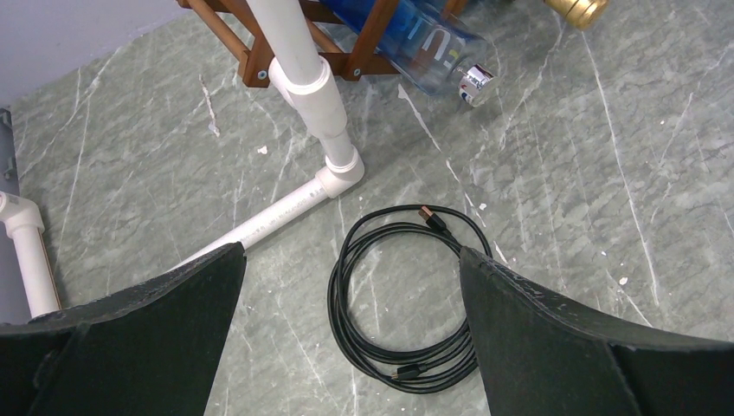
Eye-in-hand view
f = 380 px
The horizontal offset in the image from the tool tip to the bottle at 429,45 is 6.3 cm right.
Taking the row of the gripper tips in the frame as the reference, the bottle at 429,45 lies above it.
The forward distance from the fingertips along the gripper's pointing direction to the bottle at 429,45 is 25.9 cm.
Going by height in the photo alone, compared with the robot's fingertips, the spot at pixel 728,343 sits lower.
